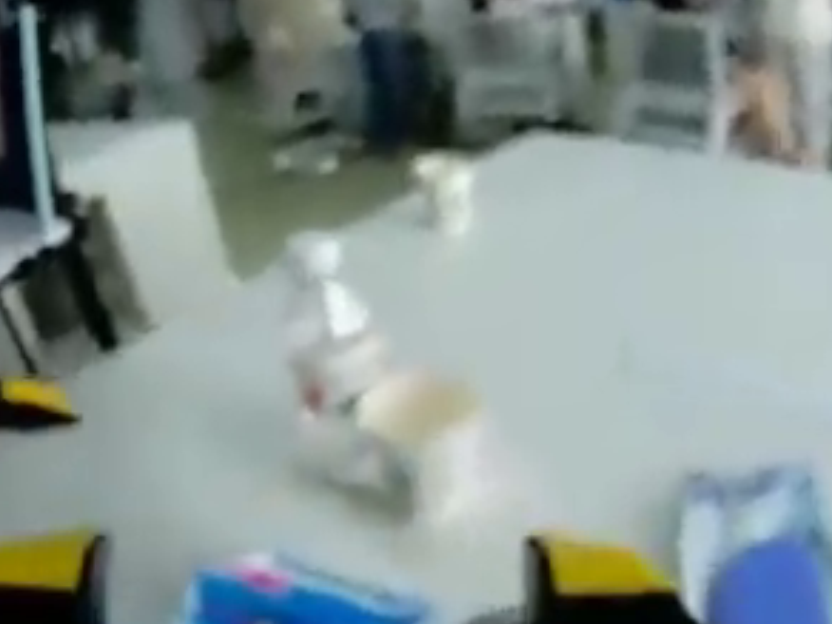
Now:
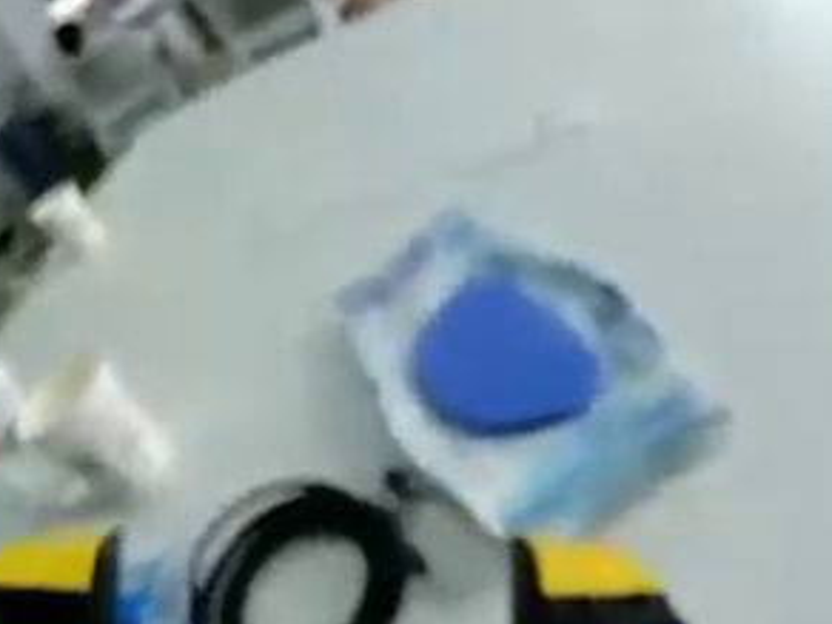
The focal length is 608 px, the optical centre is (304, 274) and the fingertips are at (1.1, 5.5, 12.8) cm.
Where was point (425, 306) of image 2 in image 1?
[748, 533]
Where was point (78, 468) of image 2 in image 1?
[388, 472]
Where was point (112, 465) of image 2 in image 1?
[419, 489]
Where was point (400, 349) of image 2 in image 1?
[712, 555]
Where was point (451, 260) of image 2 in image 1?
[784, 507]
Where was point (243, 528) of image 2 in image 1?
out of view
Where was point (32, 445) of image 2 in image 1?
[362, 432]
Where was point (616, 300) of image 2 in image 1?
out of view
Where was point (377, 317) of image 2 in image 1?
[707, 514]
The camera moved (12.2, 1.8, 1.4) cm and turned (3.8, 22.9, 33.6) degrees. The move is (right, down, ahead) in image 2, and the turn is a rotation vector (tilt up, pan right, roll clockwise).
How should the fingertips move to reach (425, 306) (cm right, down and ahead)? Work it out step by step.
Match in image 1: (748, 533)
Lens distortion: too large to triangulate
Estimated depth ≈ 33.8 cm
Right of the camera ≈ 6.9 cm
Down from the camera ≈ 1.8 cm
From the fingertips = (right, down, depth) − fingertips = (6.9, 1.8, 33.8) − (1.1, 5.5, 12.8) = (5.8, -3.7, 21.0) cm
If I closed now, would that point be between the fingertips? no
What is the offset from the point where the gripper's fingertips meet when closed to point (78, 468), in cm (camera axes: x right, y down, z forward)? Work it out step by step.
Match in image 1: (388, 472)
Lens distortion: too large to triangulate
Estimated depth ≈ 33.6 cm
Right of the camera ≈ -13.6 cm
Down from the camera ≈ 11.8 cm
From the fingertips = (right, down, depth) − fingertips = (-13.6, 11.8, 33.6) − (1.1, 5.5, 12.8) = (-14.7, 6.3, 20.8) cm
If I closed now, would that point be between the fingertips? no
